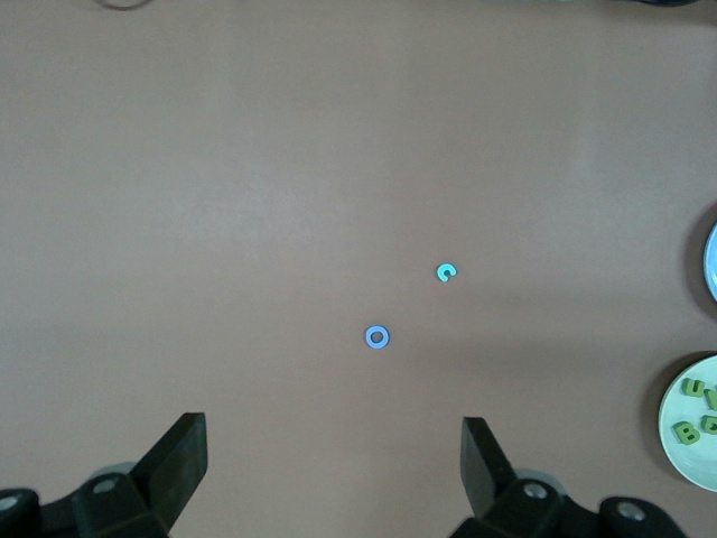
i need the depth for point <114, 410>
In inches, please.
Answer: 26.0
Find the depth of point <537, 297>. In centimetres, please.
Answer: 62.1
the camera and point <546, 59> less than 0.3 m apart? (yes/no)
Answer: No
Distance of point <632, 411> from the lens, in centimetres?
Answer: 62.5
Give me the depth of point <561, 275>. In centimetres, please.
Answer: 61.7
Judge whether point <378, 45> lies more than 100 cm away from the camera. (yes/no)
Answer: No
